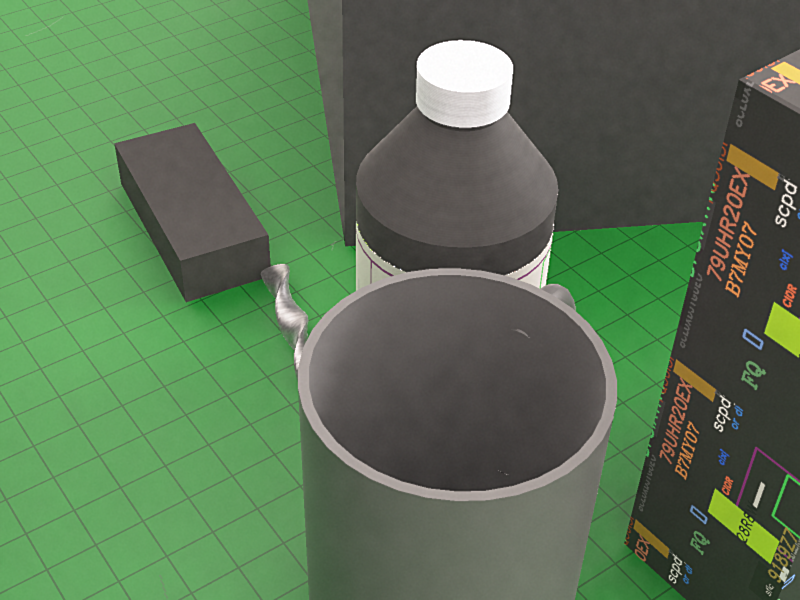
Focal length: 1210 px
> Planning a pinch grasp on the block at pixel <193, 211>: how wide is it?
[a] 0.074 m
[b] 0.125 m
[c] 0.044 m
c
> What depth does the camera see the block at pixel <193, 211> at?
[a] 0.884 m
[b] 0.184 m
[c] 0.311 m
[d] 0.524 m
d
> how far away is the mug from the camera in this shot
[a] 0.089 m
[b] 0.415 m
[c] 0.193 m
b
